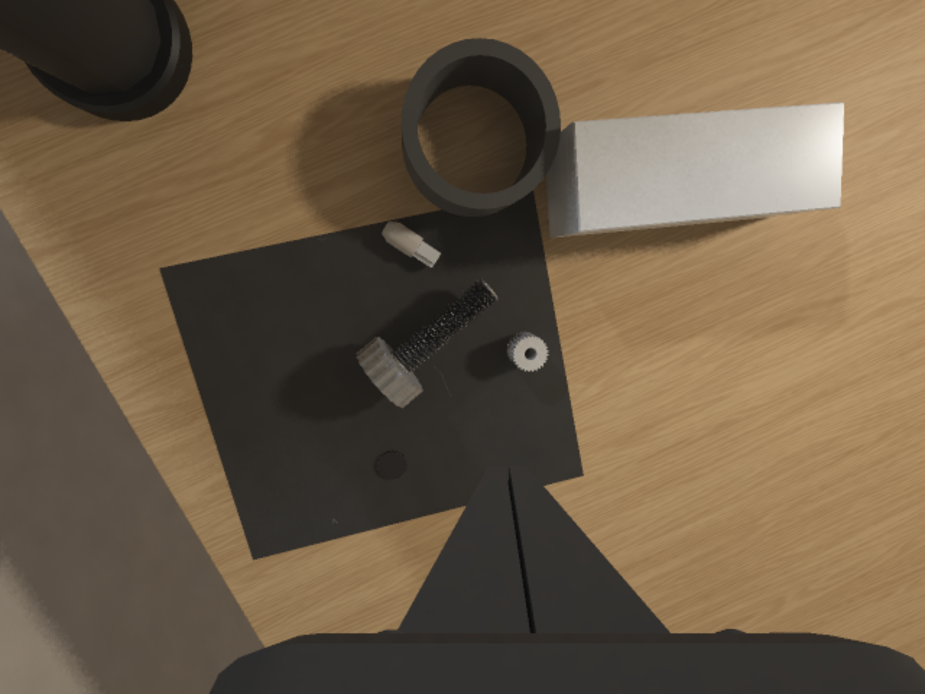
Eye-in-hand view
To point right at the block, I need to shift 12.9 cm right and 5.3 cm up.
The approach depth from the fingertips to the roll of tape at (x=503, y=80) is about 25.8 cm.
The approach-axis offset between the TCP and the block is 22.0 cm.
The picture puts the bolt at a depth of 32.1 cm.
